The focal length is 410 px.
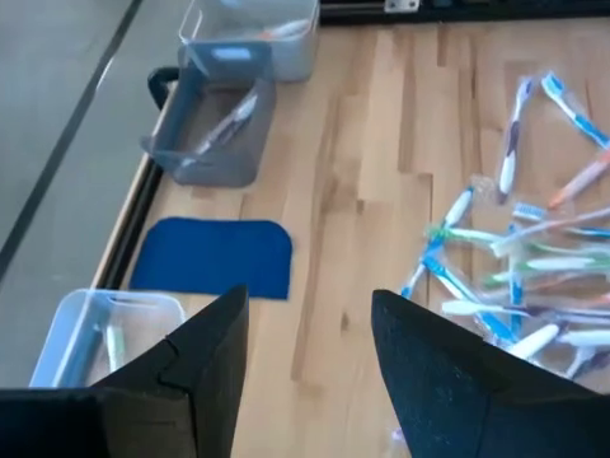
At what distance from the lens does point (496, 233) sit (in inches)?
18.15

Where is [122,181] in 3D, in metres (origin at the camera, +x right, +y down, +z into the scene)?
(-0.768, -0.201, 1.674)

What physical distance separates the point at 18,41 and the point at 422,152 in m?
2.723

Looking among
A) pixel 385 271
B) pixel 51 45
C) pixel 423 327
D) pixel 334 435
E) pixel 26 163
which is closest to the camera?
pixel 423 327

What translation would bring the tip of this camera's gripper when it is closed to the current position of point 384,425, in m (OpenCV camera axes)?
(0.073, 0.165, 0.281)

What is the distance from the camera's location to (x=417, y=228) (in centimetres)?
48.4

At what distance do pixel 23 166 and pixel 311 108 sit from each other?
179.2 centimetres

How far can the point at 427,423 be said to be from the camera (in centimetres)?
7.8

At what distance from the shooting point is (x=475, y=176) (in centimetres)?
50.6

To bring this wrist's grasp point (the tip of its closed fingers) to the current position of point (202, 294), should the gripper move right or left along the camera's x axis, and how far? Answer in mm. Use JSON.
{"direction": "left", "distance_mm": 122}

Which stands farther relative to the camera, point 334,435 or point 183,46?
point 183,46

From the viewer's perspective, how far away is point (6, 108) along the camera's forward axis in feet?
6.590

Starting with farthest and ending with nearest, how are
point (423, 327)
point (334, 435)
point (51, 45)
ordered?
point (51, 45), point (334, 435), point (423, 327)

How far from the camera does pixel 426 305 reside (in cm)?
44.0

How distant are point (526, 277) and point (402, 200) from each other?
0.157 meters

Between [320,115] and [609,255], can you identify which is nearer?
[609,255]

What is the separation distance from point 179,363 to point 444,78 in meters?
0.609

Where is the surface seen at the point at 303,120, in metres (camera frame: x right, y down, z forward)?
(-0.004, -0.153, 0.584)

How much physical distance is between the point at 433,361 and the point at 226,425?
0.042m

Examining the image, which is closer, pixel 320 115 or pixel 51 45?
pixel 320 115

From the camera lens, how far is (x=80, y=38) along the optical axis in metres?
2.207

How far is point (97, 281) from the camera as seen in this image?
0.483 metres

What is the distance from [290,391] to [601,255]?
0.340 meters

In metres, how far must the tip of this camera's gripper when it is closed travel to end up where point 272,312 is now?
0.356

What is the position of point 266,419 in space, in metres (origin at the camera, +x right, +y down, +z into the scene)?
(-0.039, 0.189, 0.404)

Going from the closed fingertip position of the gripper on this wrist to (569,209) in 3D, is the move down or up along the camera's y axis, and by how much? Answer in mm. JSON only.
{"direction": "up", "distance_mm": 42}

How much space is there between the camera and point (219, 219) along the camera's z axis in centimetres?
52.2
